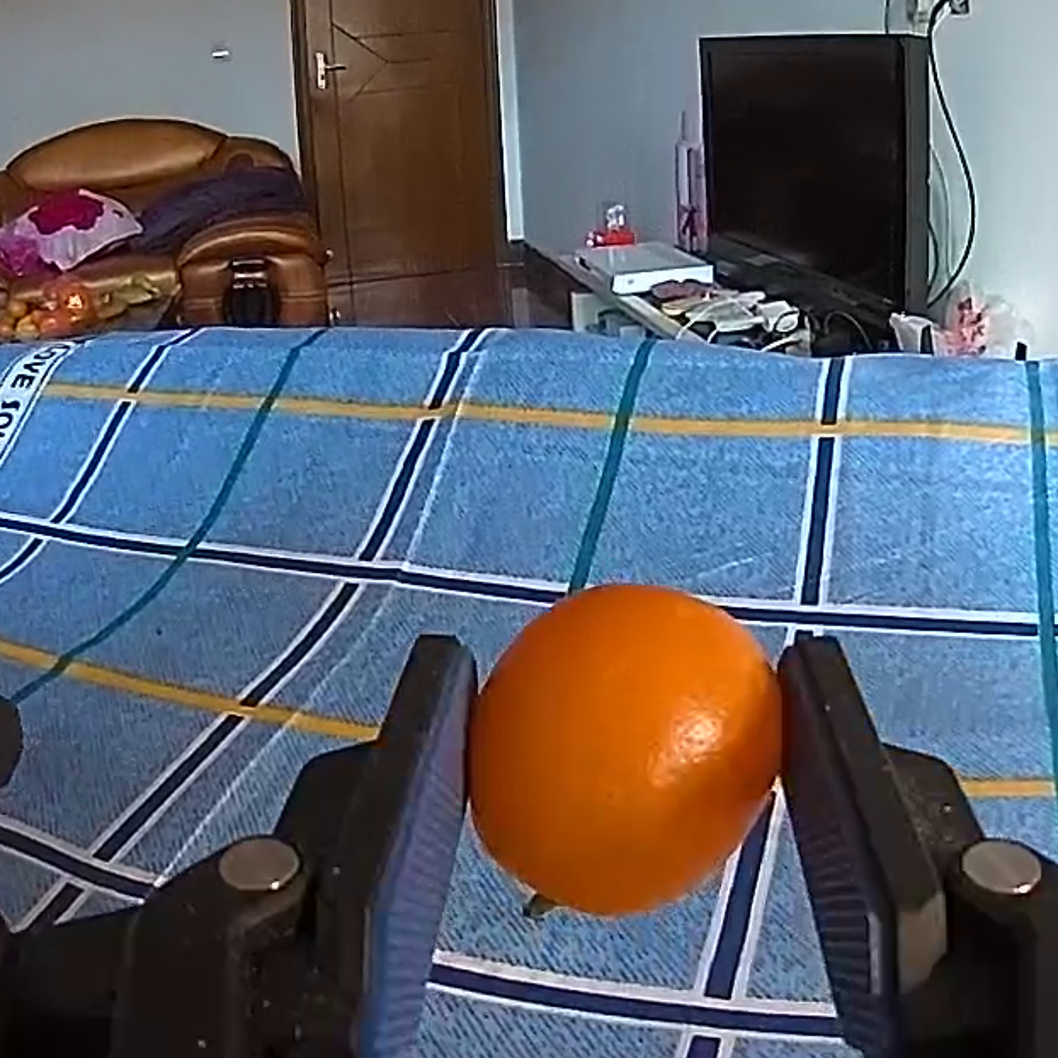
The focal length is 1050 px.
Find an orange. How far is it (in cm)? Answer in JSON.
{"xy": [628, 725], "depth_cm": 10.7}
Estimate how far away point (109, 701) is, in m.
0.291
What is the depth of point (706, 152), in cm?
220.5
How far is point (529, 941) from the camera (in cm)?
20.8
